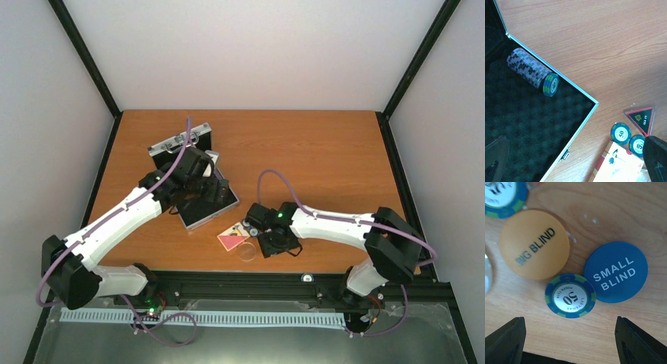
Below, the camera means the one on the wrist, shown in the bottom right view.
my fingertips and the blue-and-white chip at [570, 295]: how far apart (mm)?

~25 millimetres.

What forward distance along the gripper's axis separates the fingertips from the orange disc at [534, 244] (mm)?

~28 millimetres.

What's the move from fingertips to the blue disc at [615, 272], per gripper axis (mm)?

Right: 33 millimetres, up: 24 millimetres, forward: 29 millimetres.

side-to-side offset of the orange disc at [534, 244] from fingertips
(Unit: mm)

Left: 25 millimetres.

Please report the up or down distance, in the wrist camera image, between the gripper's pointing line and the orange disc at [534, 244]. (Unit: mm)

Up: 45 millimetres.

